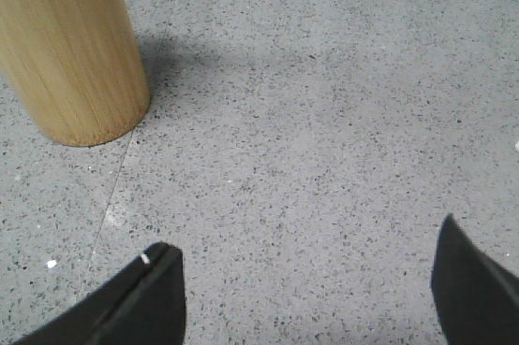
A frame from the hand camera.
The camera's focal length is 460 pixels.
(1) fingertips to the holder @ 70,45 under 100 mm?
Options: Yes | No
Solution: No
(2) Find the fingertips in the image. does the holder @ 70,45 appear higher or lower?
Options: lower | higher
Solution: higher
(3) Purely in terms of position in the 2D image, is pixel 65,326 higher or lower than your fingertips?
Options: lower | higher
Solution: lower
